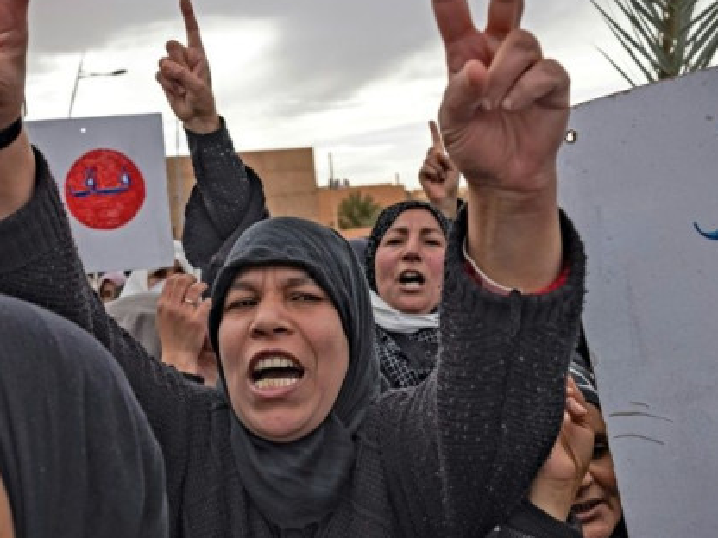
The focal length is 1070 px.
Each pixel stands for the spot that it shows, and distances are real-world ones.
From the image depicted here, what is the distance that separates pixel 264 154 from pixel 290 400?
162 ft

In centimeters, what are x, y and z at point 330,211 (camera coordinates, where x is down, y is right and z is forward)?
(-360, -180, 6684)

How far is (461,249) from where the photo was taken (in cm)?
175

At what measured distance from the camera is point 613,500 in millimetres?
2345

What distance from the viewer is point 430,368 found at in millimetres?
4230

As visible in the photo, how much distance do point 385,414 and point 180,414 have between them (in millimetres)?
469

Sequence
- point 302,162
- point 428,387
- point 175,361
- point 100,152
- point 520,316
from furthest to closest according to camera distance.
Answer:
point 302,162
point 100,152
point 175,361
point 428,387
point 520,316

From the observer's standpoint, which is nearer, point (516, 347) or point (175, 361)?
point (516, 347)

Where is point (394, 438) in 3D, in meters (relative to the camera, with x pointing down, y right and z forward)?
(0.34, 0.07, 2.15)

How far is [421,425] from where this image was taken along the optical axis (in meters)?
2.08

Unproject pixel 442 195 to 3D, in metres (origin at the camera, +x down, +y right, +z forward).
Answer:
(-0.34, 0.38, 4.99)

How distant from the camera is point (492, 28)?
5.20ft

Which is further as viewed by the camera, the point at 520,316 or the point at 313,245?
the point at 313,245

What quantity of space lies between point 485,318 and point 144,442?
59 cm

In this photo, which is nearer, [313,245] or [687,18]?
[313,245]

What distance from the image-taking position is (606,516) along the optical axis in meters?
2.33

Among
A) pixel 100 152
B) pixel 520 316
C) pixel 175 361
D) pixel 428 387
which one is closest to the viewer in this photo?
pixel 520 316

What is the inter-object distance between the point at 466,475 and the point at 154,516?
0.64 meters

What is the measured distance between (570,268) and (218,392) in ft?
3.53

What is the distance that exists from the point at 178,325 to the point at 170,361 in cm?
13

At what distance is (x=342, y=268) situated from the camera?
2.54 metres

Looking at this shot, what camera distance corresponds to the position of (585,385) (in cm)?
255

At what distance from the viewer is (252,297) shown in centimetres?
249
